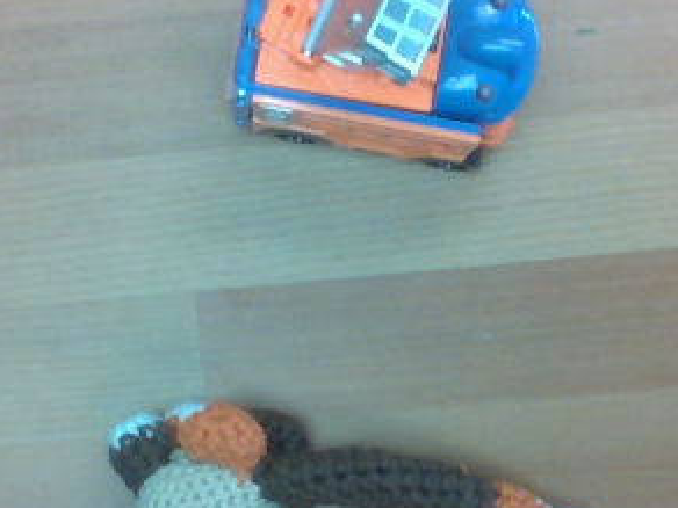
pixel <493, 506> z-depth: 40.5 cm
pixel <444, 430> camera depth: 44.1 cm
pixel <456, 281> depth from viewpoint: 44.7 cm
